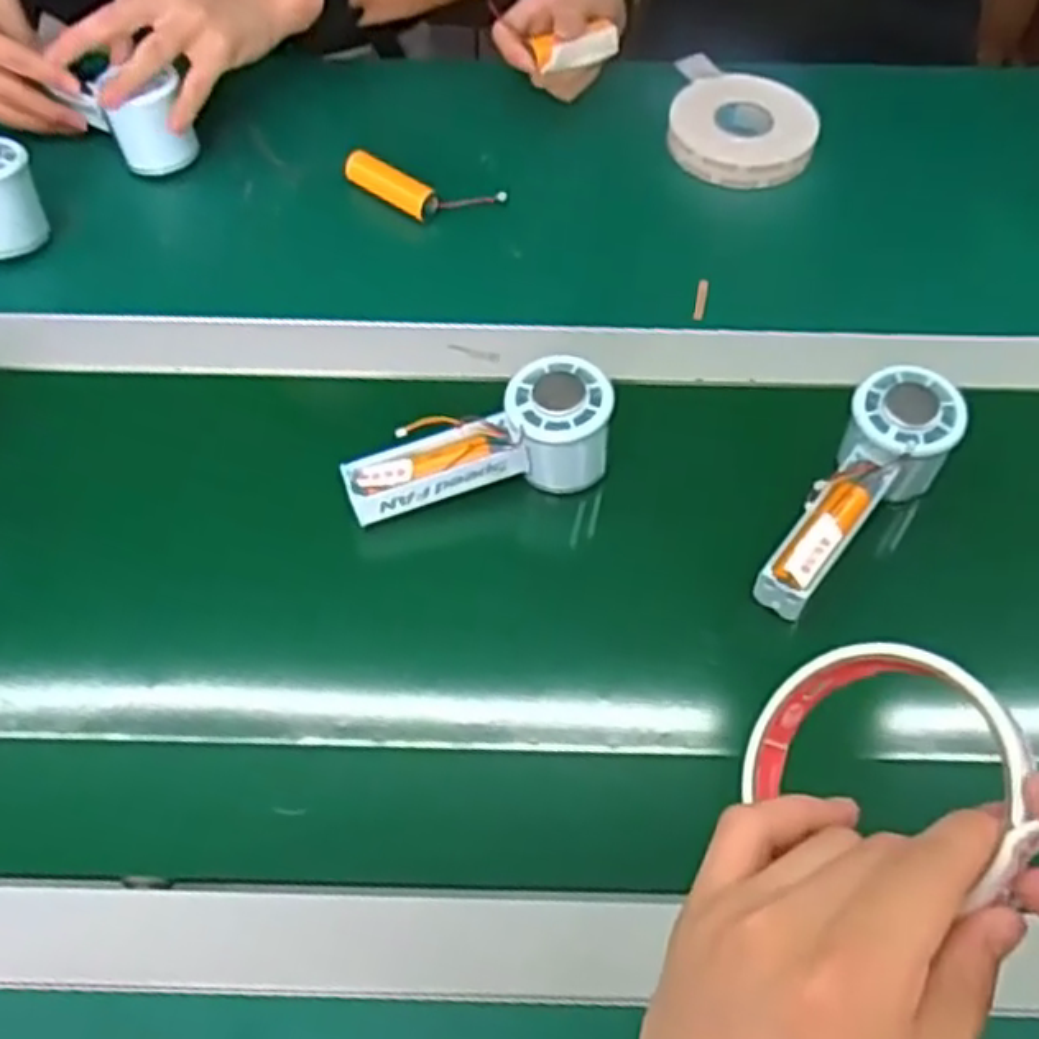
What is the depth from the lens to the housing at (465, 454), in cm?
55.7
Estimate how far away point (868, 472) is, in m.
0.51
